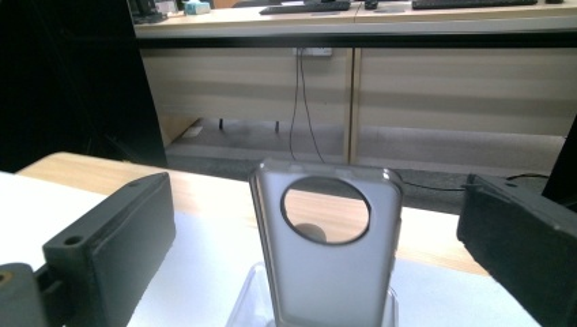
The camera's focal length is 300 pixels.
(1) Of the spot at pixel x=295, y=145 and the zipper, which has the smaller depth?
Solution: zipper not found
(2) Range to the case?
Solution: 0.2m
